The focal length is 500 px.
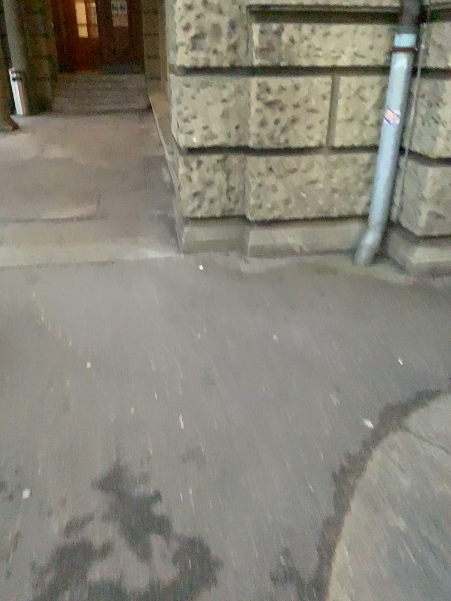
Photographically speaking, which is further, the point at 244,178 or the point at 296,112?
the point at 244,178

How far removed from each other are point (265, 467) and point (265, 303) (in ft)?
4.44

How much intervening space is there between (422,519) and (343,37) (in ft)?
9.37

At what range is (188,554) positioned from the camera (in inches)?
61.4

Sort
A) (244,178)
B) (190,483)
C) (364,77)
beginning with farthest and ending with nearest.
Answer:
1. (244,178)
2. (364,77)
3. (190,483)

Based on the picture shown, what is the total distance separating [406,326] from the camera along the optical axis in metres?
2.85

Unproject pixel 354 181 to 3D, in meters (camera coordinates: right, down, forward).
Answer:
(0.95, -0.83, 3.64)

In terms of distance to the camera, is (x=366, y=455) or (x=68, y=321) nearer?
(x=366, y=455)

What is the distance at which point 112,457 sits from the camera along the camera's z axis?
193 centimetres

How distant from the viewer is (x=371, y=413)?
2.17m

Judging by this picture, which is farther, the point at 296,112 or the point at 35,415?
the point at 296,112

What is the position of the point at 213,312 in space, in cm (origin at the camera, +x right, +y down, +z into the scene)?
(-6, 11, 298)

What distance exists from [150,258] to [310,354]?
1620mm

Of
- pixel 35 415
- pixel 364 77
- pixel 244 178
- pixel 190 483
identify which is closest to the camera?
pixel 190 483

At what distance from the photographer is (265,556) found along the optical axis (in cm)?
155

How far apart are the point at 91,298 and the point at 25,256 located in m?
0.99

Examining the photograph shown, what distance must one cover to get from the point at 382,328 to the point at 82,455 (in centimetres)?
176

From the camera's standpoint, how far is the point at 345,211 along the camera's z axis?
3.74m

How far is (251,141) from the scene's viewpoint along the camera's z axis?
351cm

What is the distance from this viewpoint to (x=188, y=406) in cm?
221

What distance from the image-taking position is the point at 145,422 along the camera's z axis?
2.12m

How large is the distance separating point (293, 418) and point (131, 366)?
857 millimetres

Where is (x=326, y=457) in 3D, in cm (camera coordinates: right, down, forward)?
(40, 64, 193)
